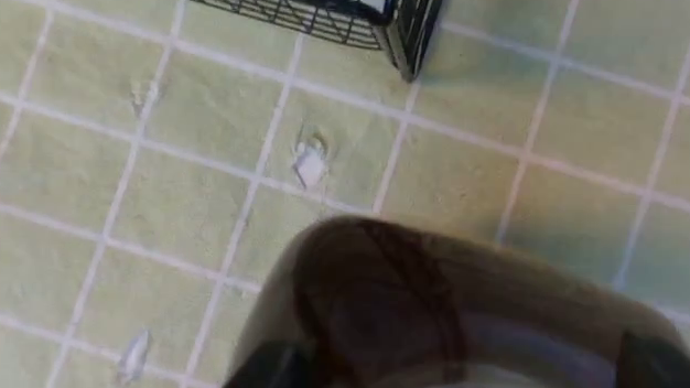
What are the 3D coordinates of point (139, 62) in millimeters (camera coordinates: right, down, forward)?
(-79, -51, 392)

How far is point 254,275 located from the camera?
1.266 feet

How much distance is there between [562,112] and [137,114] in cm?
16.3

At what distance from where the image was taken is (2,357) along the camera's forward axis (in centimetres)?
39.8

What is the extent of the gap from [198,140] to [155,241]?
42mm

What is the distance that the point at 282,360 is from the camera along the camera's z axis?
0.357 feet

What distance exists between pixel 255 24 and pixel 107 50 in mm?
58

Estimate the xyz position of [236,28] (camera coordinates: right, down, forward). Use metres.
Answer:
(-0.042, -0.064, 0.389)

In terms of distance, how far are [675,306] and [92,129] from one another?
232 mm

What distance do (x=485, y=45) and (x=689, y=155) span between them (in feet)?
0.291

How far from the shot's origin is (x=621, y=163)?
37.5cm

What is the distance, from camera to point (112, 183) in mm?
391

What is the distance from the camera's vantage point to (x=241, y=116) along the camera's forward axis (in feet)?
1.273

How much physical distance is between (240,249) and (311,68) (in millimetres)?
74

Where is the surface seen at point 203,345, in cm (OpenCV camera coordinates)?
(-5.3, 5.7, 38.7)

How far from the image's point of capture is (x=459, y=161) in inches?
14.99

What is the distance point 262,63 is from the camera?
388 millimetres

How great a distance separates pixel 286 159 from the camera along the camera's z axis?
0.386 meters
